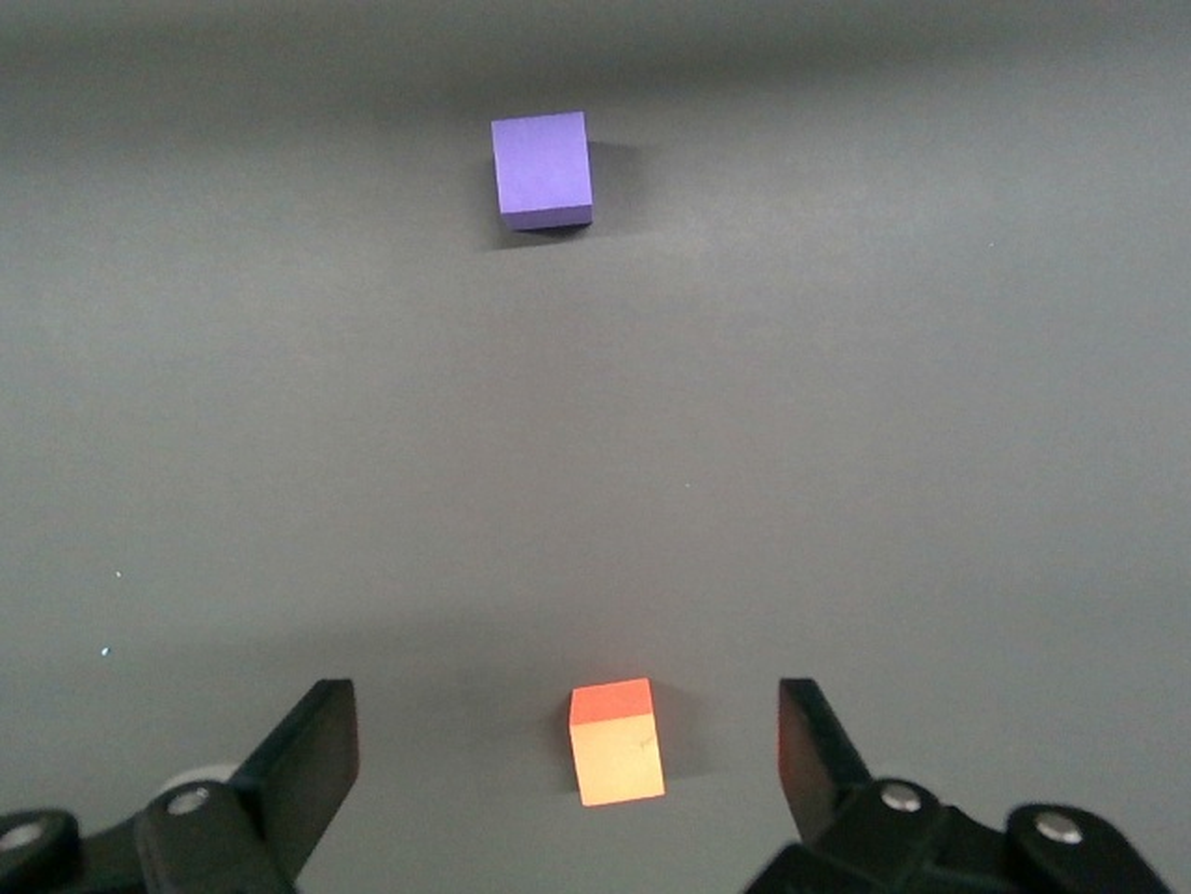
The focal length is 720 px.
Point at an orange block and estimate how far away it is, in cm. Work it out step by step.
Pixel: (615, 731)
Endpoints: (606, 683), (623, 801)
Size in pixels = sqrt((623 - 606)**2 + (801 - 683)**2) = 119 px
True size ~ 8.4 cm
Distance from the camera = focal length * true size / size in pixels = 720 * 8.4 / 119 = 50.8 cm
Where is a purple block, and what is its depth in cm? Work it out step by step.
Pixel: (544, 176)
Endpoints: (498, 176), (588, 167)
Size in pixels = sqrt((588 - 498)**2 + (176 - 167)**2) = 90 px
True size ~ 5.9 cm
Distance from the camera = focal length * true size / size in pixels = 720 * 5.9 / 90 = 47.2 cm
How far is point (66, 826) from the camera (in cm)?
10.3
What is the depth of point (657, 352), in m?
0.54
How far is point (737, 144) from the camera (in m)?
0.52
